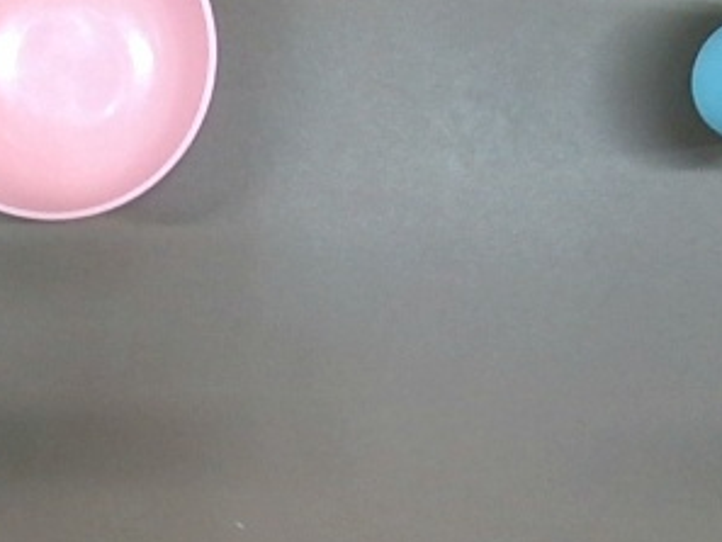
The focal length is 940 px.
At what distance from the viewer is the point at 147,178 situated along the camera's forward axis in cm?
38.2

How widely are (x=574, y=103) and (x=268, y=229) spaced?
152mm

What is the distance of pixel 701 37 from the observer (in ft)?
1.50

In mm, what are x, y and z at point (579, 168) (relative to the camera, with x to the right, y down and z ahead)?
(100, -47, 456)

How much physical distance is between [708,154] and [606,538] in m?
0.19

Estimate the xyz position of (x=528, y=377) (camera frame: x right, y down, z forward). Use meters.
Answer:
(0.079, 0.052, 0.461)

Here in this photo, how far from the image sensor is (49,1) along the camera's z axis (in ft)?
1.33

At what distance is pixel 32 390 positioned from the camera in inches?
17.06

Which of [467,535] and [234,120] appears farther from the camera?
[467,535]

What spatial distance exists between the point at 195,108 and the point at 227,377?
133 mm

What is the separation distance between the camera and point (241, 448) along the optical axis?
44.8cm

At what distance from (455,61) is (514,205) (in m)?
0.07

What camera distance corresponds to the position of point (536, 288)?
1.503ft

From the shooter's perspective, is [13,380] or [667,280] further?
[667,280]

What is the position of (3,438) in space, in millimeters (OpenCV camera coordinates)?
(-172, 81, 433)

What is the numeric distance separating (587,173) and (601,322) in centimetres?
7.0

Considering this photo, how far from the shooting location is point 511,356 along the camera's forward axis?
0.46 metres

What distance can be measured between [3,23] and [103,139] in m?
0.07

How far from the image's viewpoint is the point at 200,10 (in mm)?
378

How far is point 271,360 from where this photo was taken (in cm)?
44.6
